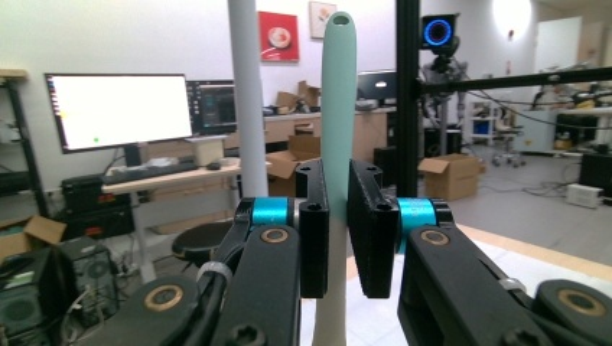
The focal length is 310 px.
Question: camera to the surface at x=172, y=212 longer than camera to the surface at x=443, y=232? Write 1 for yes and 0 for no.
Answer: 1

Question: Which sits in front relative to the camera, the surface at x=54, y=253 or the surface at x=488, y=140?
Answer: The surface at x=54, y=253

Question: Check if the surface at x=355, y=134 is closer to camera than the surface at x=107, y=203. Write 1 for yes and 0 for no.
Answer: 0

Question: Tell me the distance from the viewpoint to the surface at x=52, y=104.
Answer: 1.39 m

